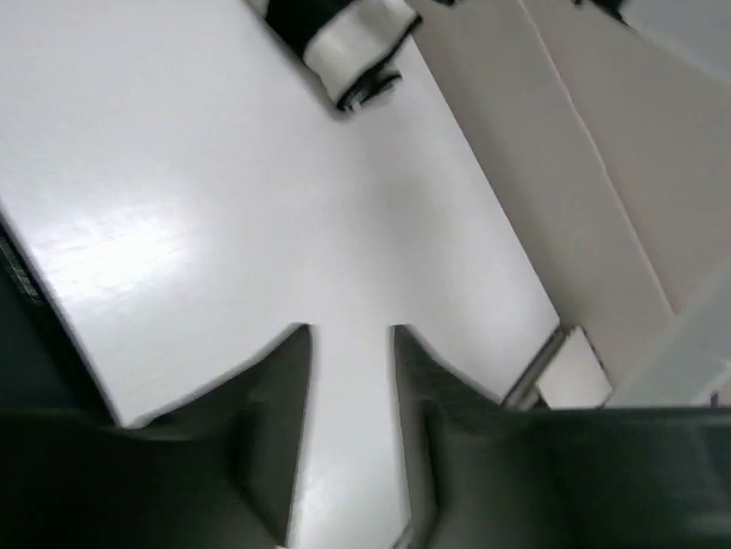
which is deeper point [174, 431] or point [619, 152] point [619, 152]
Point [571, 291] vs point [89, 241]: is the first one farther from the camera? yep
Depth reading at point [27, 118]? 12.1 inches
